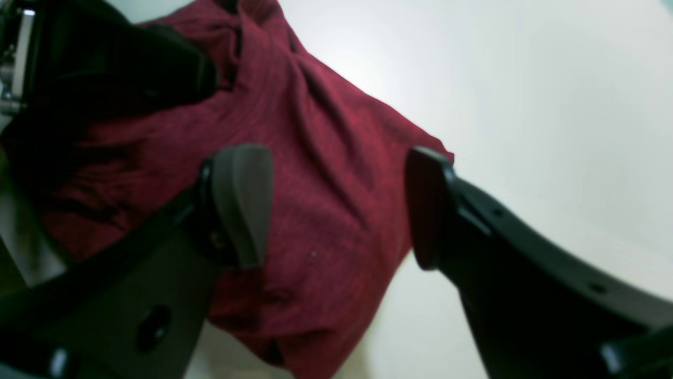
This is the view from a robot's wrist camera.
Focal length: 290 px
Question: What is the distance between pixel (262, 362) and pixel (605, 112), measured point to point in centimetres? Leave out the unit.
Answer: 31.8

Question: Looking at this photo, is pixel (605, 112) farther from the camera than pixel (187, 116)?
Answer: yes

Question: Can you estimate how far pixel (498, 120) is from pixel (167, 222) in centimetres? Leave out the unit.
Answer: 23.2

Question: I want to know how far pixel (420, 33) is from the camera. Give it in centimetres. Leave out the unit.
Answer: 23.5

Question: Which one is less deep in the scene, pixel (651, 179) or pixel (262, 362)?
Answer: pixel (262, 362)

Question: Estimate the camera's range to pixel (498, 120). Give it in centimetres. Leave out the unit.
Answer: 22.2

